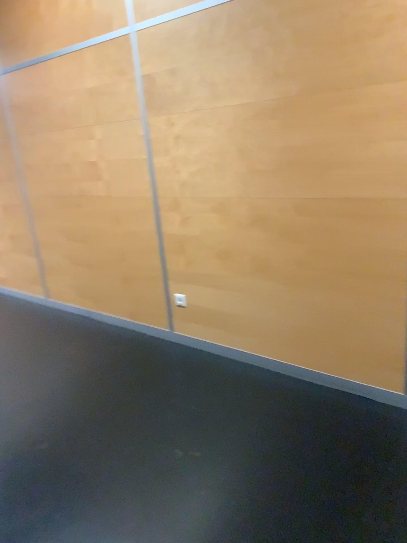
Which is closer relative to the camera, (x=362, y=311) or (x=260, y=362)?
(x=362, y=311)

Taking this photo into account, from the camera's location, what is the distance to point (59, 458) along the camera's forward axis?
215 centimetres

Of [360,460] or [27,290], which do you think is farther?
[27,290]

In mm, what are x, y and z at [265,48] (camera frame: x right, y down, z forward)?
(307, -1064, 2205)

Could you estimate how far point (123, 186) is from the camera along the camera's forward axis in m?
3.12

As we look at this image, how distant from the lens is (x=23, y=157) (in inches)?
149

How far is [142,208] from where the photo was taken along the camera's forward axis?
3.06 m

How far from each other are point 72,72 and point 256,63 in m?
1.48

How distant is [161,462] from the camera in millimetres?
2055

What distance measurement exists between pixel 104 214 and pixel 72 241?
52cm

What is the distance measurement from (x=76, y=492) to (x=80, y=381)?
0.95 meters

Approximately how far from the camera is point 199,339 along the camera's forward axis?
122 inches

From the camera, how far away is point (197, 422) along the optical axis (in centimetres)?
232

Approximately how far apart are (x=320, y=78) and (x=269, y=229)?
80 centimetres

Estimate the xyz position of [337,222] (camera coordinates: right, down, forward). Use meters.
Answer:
(0.67, -0.21, 2.24)

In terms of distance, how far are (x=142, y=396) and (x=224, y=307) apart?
2.44 feet

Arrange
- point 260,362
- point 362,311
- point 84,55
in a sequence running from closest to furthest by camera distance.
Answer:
point 362,311 → point 260,362 → point 84,55

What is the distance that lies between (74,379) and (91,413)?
1.45ft

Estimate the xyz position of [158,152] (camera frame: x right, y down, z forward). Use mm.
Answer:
(-274, -710, 2826)

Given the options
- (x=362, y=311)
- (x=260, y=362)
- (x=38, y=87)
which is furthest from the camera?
(x=38, y=87)

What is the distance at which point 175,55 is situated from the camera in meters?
2.54

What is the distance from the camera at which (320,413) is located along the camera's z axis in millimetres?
2293

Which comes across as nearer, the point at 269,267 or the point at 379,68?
the point at 379,68
